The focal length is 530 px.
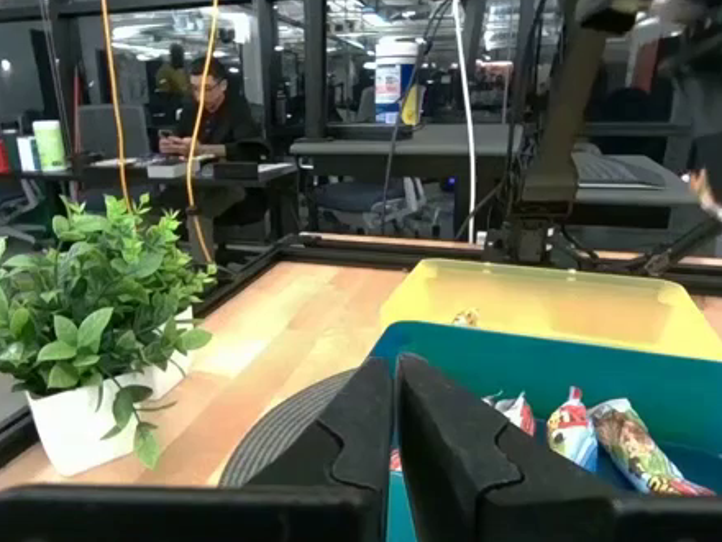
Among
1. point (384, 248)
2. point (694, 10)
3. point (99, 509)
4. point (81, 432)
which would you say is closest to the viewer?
point (99, 509)

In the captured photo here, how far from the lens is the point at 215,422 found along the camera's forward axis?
411mm

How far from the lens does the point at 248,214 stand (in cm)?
232.7

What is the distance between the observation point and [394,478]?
333 mm

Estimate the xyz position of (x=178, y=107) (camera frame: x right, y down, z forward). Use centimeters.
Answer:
(-88.3, -78.5, 251.9)

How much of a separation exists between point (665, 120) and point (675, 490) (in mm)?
3382

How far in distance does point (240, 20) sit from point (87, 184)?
1216 mm

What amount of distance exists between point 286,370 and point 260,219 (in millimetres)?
1923

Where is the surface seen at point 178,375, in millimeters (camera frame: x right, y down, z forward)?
(-167, 95, 470)

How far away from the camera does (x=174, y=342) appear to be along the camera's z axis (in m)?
0.359

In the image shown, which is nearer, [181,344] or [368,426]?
[368,426]

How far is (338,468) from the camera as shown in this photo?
0.198 feet

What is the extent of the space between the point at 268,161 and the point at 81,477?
1973 millimetres

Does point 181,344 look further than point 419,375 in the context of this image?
Yes

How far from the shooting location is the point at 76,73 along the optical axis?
2736mm

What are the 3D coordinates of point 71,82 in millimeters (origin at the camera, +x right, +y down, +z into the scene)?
(-1515, -982, 2693)

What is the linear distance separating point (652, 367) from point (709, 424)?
0.181 feet

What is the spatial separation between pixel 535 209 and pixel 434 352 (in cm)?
35.6

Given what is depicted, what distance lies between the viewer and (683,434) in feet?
1.285

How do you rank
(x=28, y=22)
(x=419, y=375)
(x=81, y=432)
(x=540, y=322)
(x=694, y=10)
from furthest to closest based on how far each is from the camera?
1. (x=28, y=22)
2. (x=540, y=322)
3. (x=81, y=432)
4. (x=694, y=10)
5. (x=419, y=375)

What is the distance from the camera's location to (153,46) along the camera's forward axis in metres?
2.978

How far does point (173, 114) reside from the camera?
252.7 cm

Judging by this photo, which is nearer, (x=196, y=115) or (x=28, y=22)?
(x=196, y=115)
